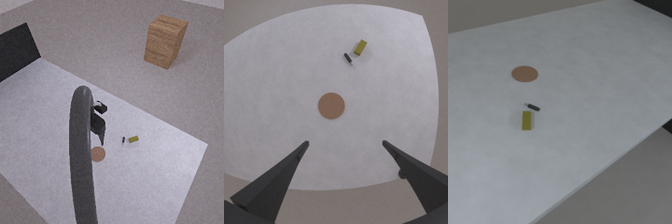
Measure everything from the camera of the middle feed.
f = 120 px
Can you see if the block is left of the fingertips?
No

In this picture, how far from the camera is the block? No need to be exact. Say it as you would aloud.
Thirty-seven centimetres

In the end effector frame, what up/down move lines me up with the block? No need to be exact. Say it as you would aloud.
Up twenty-four centimetres

